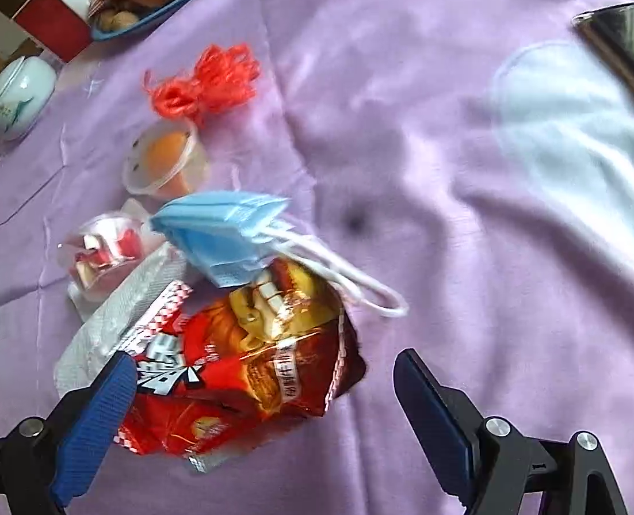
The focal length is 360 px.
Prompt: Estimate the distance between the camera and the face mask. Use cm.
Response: 13.7 cm.

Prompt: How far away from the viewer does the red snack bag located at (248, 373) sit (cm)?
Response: 11.4 cm.

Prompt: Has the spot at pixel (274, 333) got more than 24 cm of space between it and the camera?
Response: No.

